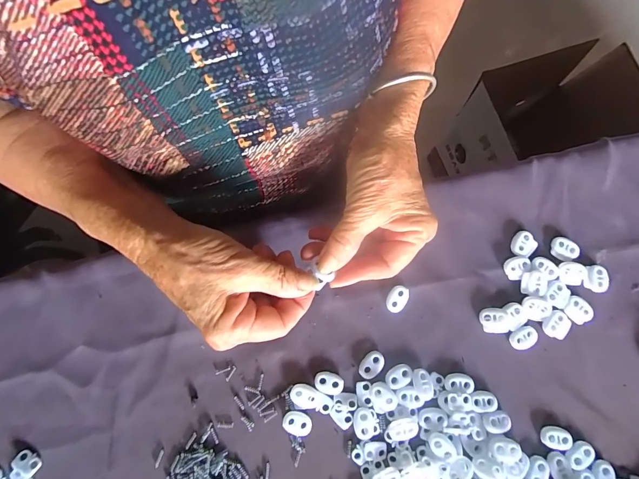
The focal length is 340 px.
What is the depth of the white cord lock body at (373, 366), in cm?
27.3
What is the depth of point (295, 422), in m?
0.256
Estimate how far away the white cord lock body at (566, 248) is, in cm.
29.2
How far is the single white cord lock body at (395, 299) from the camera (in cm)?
28.4
